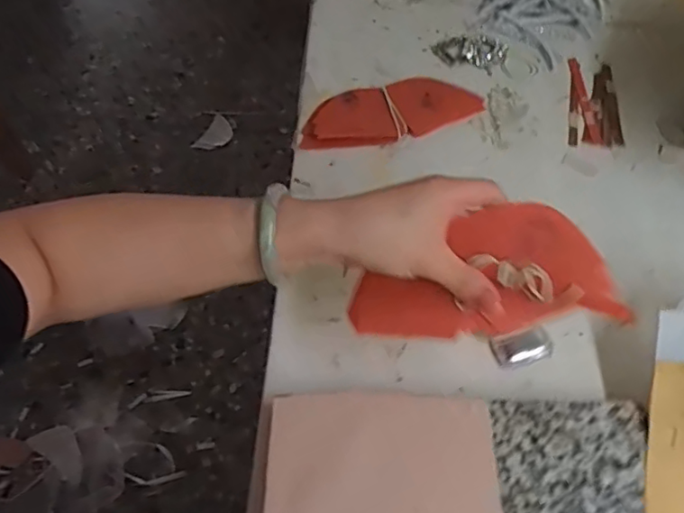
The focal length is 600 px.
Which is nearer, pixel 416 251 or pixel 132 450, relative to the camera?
pixel 416 251

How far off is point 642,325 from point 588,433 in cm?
13.3

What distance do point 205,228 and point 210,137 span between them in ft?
4.29

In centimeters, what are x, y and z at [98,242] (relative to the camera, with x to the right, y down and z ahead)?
(-15.1, -0.9, 38.1)

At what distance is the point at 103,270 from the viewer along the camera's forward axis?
0.38m

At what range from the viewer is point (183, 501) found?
1080 millimetres

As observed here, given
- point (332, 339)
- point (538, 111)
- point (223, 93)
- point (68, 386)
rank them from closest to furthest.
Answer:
point (332, 339) < point (538, 111) < point (68, 386) < point (223, 93)

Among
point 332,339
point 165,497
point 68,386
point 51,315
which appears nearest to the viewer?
point 51,315

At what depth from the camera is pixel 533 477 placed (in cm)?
41.0

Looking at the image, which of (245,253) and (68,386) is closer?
(245,253)

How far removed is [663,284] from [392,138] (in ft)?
0.96

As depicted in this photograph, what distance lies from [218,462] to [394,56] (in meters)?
0.80

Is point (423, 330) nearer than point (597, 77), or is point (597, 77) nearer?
point (423, 330)

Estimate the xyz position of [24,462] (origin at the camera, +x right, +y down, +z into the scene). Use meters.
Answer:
(-0.581, 0.379, 1.125)

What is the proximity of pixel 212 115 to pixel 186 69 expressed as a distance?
0.745ft

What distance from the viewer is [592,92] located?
2.215 feet

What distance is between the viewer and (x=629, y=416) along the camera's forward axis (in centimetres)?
43.6

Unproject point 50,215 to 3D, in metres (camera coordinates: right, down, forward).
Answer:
(-0.182, -0.025, 0.385)

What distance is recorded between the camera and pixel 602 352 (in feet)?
1.65

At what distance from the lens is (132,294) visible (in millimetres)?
397

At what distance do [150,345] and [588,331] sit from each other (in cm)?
97.3

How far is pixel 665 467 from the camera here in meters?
0.41

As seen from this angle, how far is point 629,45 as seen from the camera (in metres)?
0.73
